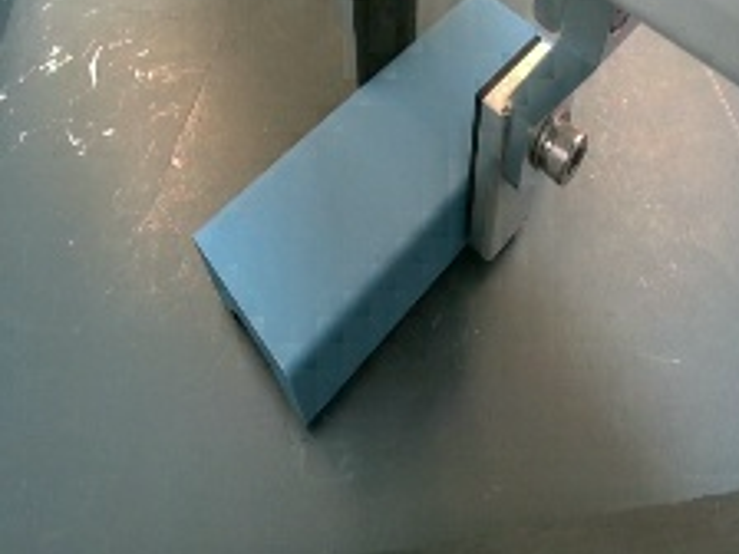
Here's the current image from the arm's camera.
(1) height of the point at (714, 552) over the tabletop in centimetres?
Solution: 1.8 centimeters
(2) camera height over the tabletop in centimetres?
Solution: 12.1 centimeters
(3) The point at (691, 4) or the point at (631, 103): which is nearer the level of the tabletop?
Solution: the point at (631, 103)
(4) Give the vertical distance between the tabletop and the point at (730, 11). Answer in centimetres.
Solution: 8.5 centimeters
